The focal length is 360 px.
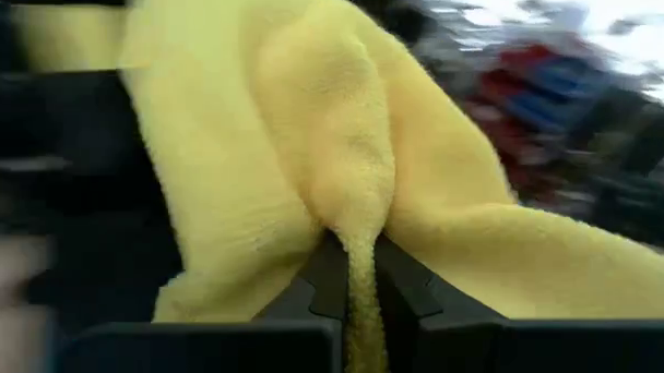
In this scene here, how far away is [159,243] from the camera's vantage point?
0.112m

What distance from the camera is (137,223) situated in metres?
0.113

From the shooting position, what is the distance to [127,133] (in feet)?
0.351

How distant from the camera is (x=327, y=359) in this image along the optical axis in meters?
0.035

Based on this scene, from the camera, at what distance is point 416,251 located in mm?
98

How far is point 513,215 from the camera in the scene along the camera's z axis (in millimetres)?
97

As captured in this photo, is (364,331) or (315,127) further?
(315,127)

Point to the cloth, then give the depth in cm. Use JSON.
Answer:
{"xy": [353, 236], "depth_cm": 8.8}

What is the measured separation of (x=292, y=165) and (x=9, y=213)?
0.085m

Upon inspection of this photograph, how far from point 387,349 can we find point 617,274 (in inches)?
2.57

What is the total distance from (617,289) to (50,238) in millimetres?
160

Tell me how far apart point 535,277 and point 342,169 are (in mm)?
59

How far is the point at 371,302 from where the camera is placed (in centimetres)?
8.2

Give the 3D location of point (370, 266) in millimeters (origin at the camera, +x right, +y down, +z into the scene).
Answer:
(9, 19, 85)

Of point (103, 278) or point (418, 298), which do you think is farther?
point (103, 278)

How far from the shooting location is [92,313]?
0.104 meters

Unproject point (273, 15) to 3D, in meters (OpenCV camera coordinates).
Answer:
(-0.018, -0.051, 0.106)

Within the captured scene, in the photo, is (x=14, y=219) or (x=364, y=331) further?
(x=14, y=219)
